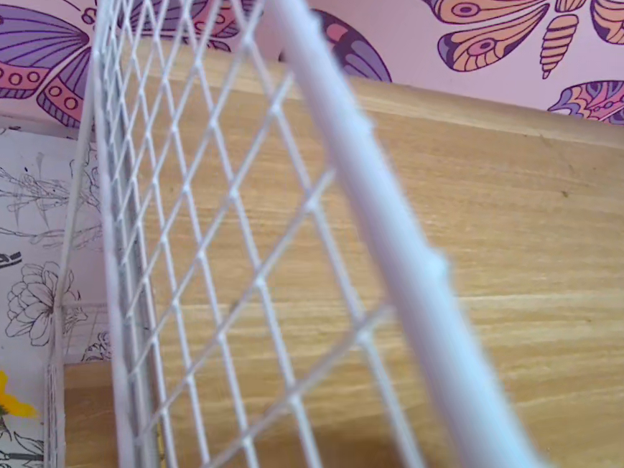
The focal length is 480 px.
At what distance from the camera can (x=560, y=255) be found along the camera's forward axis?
0.587 ft

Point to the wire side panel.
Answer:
(208,275)

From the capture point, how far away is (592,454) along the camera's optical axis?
130mm

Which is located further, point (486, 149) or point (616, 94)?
point (616, 94)

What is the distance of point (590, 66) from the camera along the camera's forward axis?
2.004 ft

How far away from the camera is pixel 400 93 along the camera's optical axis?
0.203 meters

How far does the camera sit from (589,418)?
0.138 metres

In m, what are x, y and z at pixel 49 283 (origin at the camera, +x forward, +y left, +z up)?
(0.339, 0.199, -0.035)

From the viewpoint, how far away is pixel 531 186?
19.9cm

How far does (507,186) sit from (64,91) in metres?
0.400

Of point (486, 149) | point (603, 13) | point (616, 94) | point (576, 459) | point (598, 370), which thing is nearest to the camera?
point (576, 459)

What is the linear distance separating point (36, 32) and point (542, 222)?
1.319 feet

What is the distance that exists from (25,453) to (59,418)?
0.029m

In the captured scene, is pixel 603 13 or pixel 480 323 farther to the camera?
pixel 603 13

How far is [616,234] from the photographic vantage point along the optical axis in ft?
0.676

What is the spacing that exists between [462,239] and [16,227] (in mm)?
338

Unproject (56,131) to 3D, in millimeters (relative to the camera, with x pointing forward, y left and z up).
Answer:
(439, 249, 93)

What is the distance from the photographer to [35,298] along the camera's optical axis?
32.8 cm
